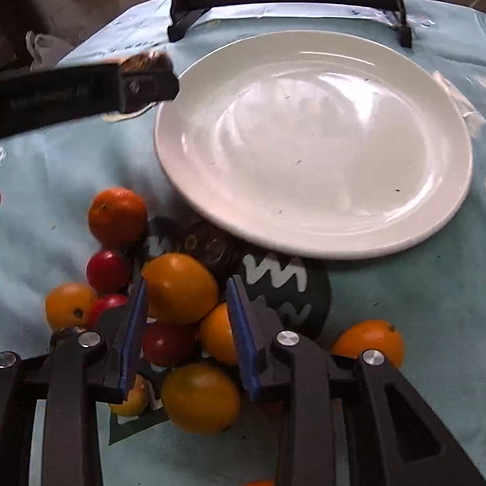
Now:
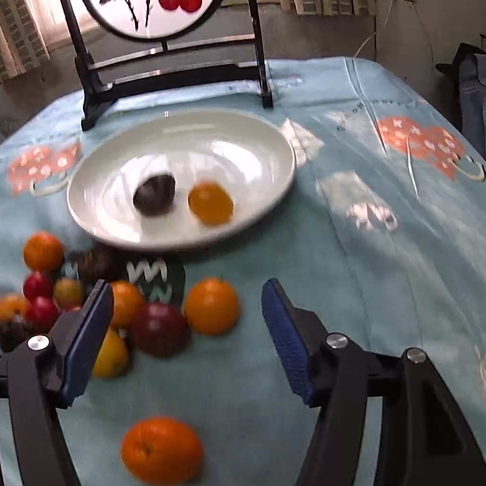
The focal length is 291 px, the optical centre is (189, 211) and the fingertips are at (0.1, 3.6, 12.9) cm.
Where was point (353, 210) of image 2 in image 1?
out of view
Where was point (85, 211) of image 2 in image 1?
[179, 159]
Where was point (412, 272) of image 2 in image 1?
out of view
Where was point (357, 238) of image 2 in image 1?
out of view
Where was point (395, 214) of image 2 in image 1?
out of view
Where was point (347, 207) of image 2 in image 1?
out of view
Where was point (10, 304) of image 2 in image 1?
[68, 299]
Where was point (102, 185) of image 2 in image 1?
[203, 121]
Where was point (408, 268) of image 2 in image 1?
out of view
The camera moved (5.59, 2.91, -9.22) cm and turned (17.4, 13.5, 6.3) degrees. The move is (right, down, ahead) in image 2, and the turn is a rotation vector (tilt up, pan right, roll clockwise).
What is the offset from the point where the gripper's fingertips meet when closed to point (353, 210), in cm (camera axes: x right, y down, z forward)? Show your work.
Match in image 1: out of view, so can't triangulate
Depth ≈ 22.9 cm
Right of the camera ≈ 14.5 cm
Down from the camera ≈ -0.1 cm
From the fingertips = (right, down, depth) − fingertips = (14.5, -0.1, 22.9) − (0.1, 3.6, 12.9) = (14.4, -3.7, 10.0) cm
Would the fingertips close on that exact spot? no
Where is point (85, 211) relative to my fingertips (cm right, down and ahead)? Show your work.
Match in image 1: (179, 159)
Lens distortion: small
With the camera's turn undone = (179, 159) rotated by (-17.4, -13.5, -6.3) degrees = (107, 253)
Parallax in y = 253 − 211 = 42 px
Pixels from centre = 253 − 211 = 42 px
Depth = (focal length × move down − pixels from centre × move ahead) / parallax = (291 × 2.91 − 42 × (-9.22)) / 42 = (846.81 − (-387.24)) / 42 = 1234.05 / 42 = 29.4 cm
Right of the camera ≈ -11.1 cm
Down from the camera ≈ 0.1 cm
From the fingertips = (right, down, depth) − fingertips = (-11.1, 0.1, 29.4) − (0.1, 3.6, 12.9) = (-11.2, -3.5, 16.5) cm
Would the fingertips close on that exact spot? no
